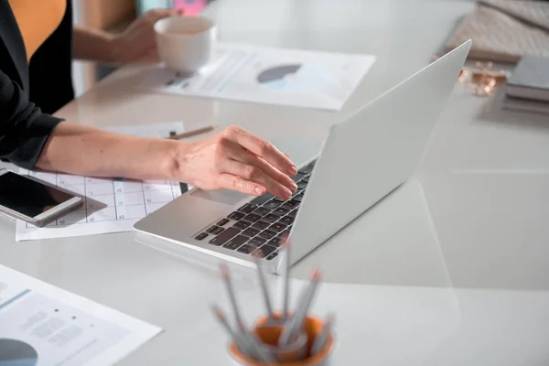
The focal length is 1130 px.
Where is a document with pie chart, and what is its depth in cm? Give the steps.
Position in the image: (269, 77)
Endpoints: (143, 79), (370, 68)
Apparent size = sqrt((370 - 143)^2 + (79 - 68)^2) = 227 px
Real size ≈ 33.8 cm
Distance from the camera = focal length * real size / apparent size = 1130 * 33.8 / 227 = 168.3 cm
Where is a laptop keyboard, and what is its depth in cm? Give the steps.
Position in the image: (259, 222)
Endpoints: (217, 245), (314, 166)
Apparent size = sqrt((314 - 217)^2 + (245 - 166)^2) = 125 px
Real size ≈ 13.8 cm
Distance from the camera = focal length * real size / apparent size = 1130 * 13.8 / 125 = 124.8 cm
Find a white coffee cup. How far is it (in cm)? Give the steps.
Position in the image: (186, 42)
Endpoints: (156, 40), (214, 43)
Apparent size = sqrt((214 - 156)^2 + (43 - 40)^2) = 58 px
Real size ≈ 8.5 cm
Distance from the camera = focal length * real size / apparent size = 1130 * 8.5 / 58 = 165.6 cm
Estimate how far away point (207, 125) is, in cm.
152.5
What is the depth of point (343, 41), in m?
1.841
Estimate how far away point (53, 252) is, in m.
1.229
